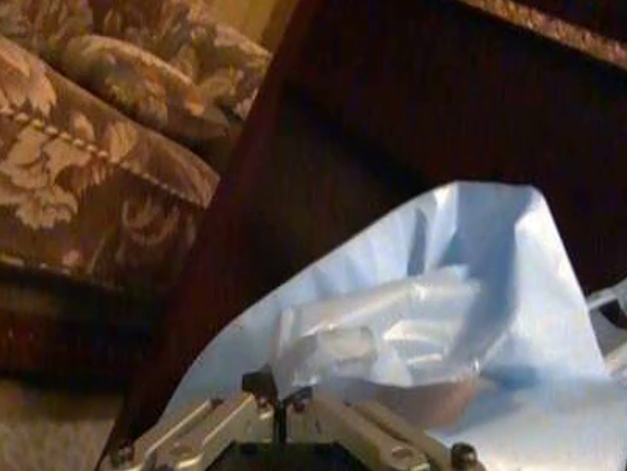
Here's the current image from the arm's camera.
pixel 563,132/pixel 352,75 farther from lens: pixel 352,75
pixel 188,210 camera range (mm): 994
farther from viewpoint pixel 465,221 vs pixel 358,58: pixel 358,58
distance from camera to pixel 0,334 (mm): 852
pixel 46,13 camera depth (mm): 1224
distance from pixel 352,75 to pixel 358,58 (mm): 15
pixel 465,221 to pixel 188,210 straight line (mm): 794
line length pixel 563,132 to pixel 46,13 (mm): 1243
